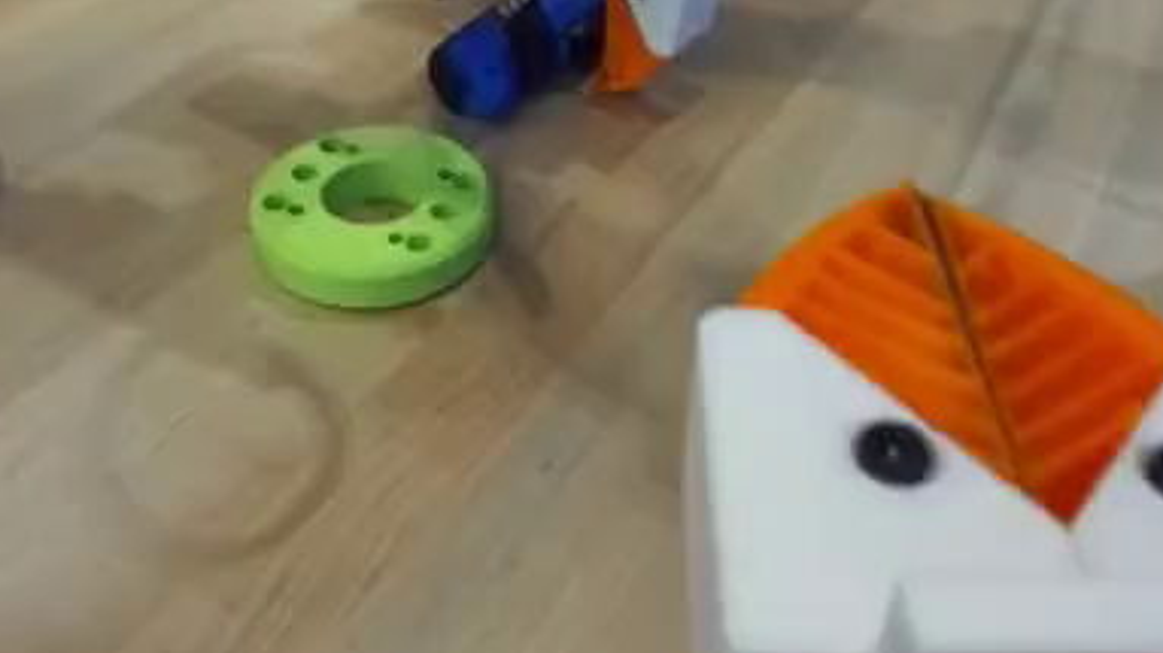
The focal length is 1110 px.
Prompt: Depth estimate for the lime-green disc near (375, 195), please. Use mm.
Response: 434 millimetres.

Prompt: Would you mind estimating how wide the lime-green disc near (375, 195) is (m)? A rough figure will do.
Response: 0.09 metres.

